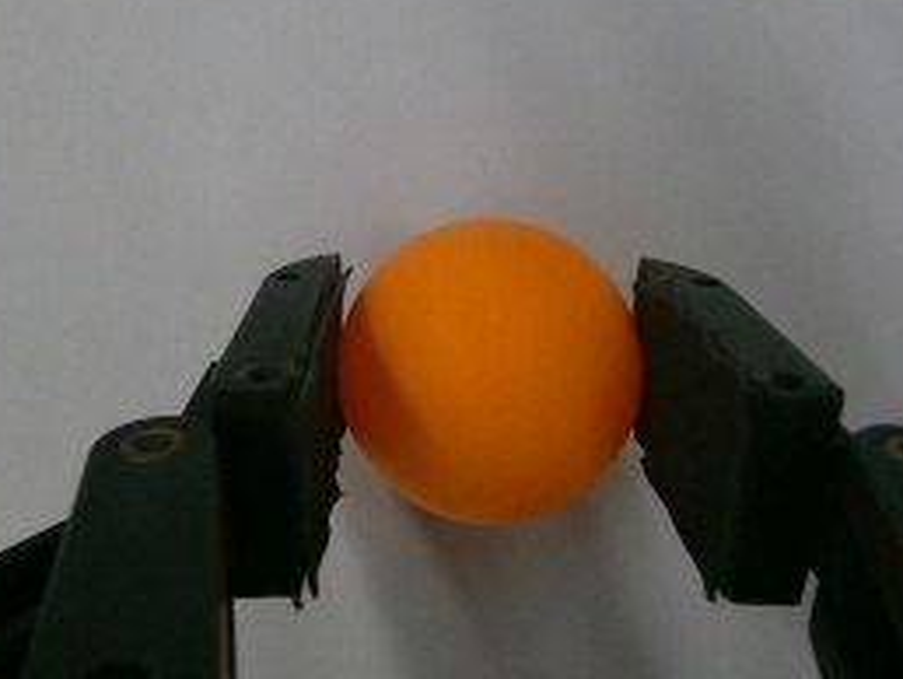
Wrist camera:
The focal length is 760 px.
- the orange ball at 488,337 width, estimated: 3 centimeters
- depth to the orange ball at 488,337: 8 centimeters
